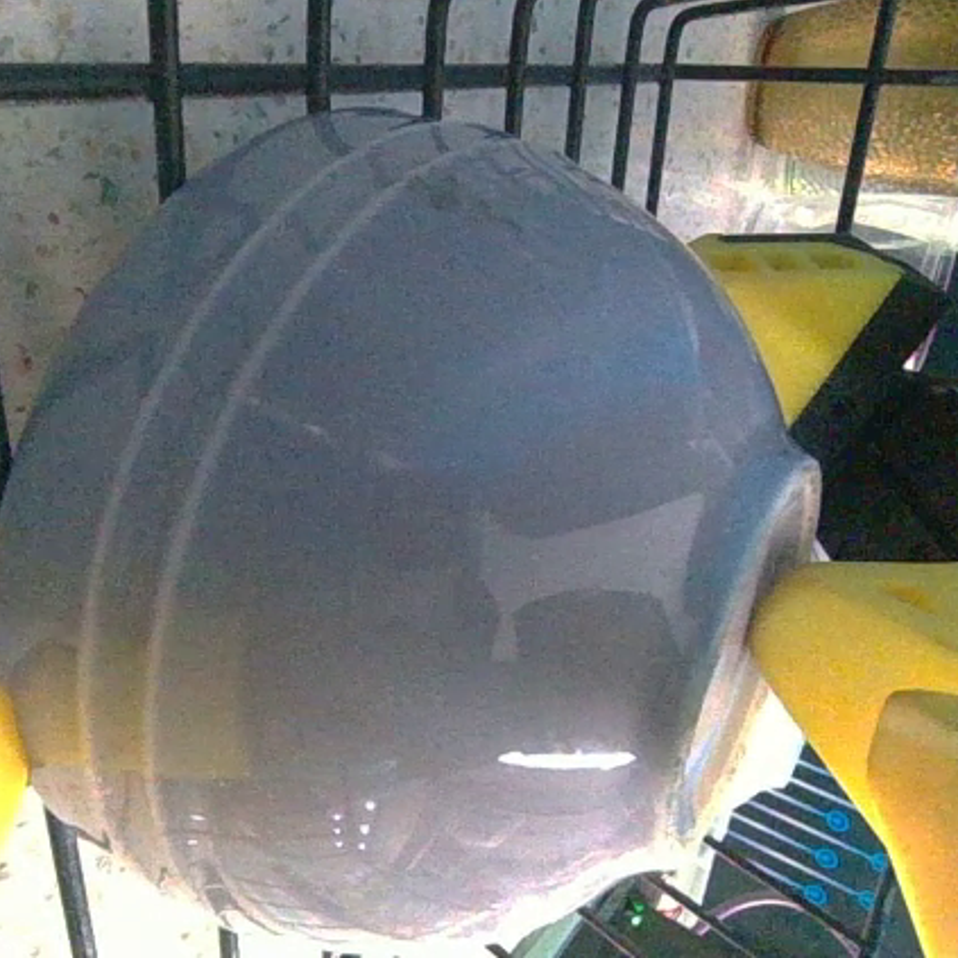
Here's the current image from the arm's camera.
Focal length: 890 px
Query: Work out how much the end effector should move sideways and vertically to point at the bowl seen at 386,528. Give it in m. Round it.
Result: 0.01 to the left and 0.03 up
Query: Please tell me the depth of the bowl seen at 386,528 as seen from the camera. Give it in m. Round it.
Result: 0.08
